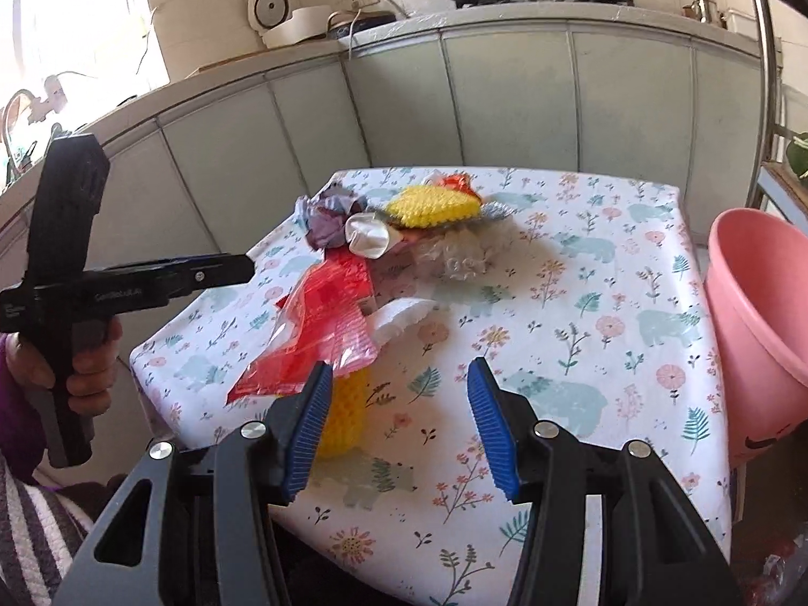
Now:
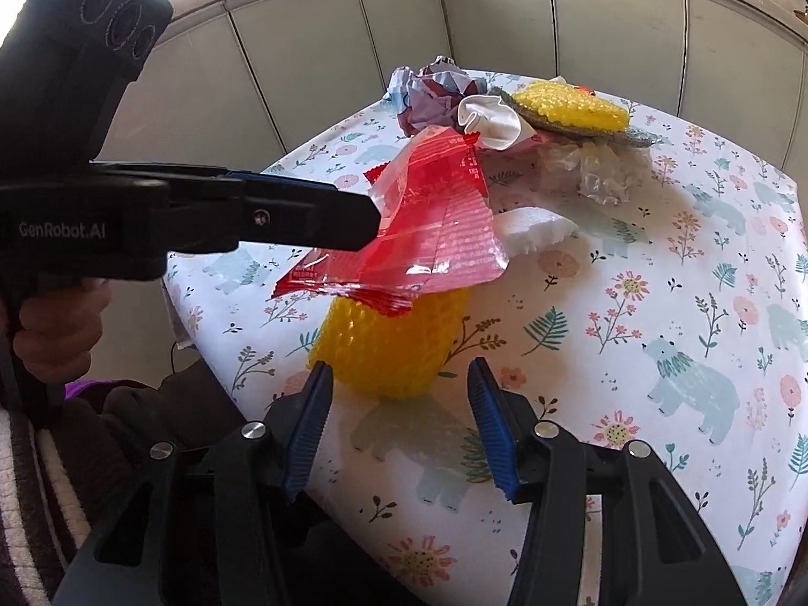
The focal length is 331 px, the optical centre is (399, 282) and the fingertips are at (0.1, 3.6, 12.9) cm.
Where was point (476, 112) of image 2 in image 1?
[357, 229]
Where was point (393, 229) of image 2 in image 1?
[301, 344]
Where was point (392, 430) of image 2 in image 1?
[325, 467]
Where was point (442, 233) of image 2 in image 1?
[335, 340]
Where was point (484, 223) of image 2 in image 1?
[362, 328]
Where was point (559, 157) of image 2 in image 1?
[425, 251]
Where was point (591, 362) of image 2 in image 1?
[460, 400]
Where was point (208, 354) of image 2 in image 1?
[190, 438]
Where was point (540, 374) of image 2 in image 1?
[421, 414]
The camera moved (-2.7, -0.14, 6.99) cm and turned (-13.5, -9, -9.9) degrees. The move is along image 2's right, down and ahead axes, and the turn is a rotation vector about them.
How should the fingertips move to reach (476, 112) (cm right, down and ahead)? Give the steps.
In image 1: (357, 229)
Lens distortion: too large to triangulate
Estimated depth ≈ 18.1 cm
Right of the camera ≈ 4.8 cm
Down from the camera ≈ -10.5 cm
Offset = (right, down, depth) − fingertips = (4.8, -10.5, 18.1) − (0.1, 3.6, 12.9) = (4.7, -14.1, 5.2) cm
Between the fingers? no
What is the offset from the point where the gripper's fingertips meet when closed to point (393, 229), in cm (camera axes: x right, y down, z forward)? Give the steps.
In image 1: (301, 344)
Lens distortion: too large to triangulate
Estimated depth ≈ 13.1 cm
Right of the camera = (x − centre x) × depth ÷ focal length = (393 − 399) × 13.1 ÷ 331 = -0.2 cm
Down from the camera = (y − centre y) × depth ÷ focal length = (229 − 282) × 13.1 ÷ 331 = -2.1 cm
Offset = (right, down, depth) − fingertips = (-0.2, -2.1, 13.1) − (0.1, 3.6, 12.9) = (-0.3, -5.7, 0.2) cm
Between the fingers? no
